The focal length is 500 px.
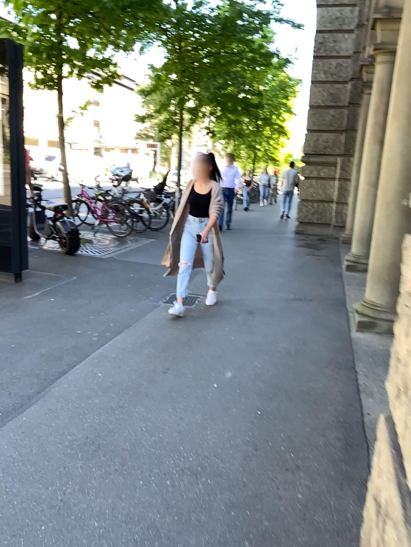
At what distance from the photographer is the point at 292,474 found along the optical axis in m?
2.33

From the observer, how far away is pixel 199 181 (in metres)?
4.78

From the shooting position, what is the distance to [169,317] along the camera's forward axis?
4808 mm

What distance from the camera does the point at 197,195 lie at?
4.82 m

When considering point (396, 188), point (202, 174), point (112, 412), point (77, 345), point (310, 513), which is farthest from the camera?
point (202, 174)

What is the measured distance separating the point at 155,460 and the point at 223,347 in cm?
171

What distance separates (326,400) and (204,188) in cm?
246

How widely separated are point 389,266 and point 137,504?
3.48 m

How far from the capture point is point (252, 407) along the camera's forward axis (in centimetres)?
298

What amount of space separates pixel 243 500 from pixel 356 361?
194cm

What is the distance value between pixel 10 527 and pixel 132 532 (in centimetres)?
47

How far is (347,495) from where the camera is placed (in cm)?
218

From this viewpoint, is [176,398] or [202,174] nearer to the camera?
[176,398]

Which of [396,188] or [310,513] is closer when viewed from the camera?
[310,513]

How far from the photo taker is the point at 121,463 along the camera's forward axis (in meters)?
2.35

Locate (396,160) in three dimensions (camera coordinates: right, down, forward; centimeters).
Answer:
(165, -98, 431)

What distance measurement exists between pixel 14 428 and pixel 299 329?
8.89 feet

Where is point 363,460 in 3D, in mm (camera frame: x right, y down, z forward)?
(785, 930, 2455)

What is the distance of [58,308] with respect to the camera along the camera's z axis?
4.74 m

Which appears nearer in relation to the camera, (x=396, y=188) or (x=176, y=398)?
(x=176, y=398)

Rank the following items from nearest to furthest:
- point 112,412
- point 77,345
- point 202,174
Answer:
point 112,412 < point 77,345 < point 202,174

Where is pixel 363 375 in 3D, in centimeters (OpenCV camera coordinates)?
(112, 72, 352)

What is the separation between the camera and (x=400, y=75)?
4246 mm
